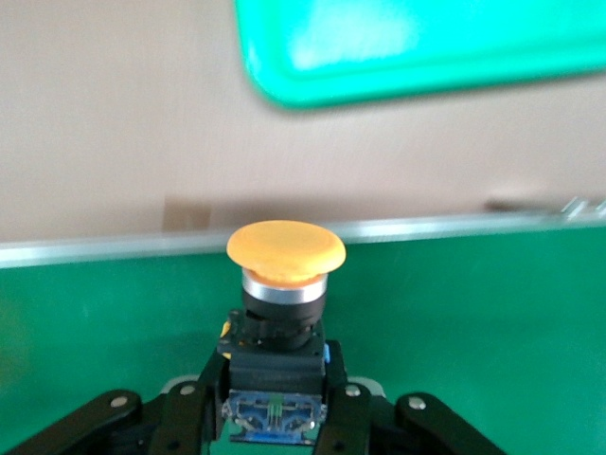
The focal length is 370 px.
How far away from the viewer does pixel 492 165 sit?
22.3 centimetres

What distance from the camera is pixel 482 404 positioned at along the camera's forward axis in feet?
0.723

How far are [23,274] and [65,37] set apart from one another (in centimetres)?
13.6

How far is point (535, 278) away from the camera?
8.14 inches

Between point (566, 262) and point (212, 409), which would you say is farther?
point (566, 262)

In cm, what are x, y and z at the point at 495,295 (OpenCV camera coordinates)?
(10.9, 3.8, 20.8)

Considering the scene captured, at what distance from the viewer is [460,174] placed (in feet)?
0.734

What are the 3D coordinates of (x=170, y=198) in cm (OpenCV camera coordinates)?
(-8.3, -1.9, 22.6)

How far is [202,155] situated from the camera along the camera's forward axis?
22.1 cm

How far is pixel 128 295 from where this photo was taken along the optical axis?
20.3 centimetres

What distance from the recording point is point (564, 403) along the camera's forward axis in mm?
221

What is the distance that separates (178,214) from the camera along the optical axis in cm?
22.8

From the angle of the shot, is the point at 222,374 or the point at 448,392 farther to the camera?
the point at 448,392

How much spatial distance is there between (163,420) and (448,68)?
205 millimetres

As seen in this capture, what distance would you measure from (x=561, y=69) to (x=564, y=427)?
0.693ft

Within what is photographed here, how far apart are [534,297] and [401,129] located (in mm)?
124

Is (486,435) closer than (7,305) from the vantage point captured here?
No

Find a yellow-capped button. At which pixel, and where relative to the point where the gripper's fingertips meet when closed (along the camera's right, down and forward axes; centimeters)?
[283, 282], offset (0.4, -4.3, -4.5)
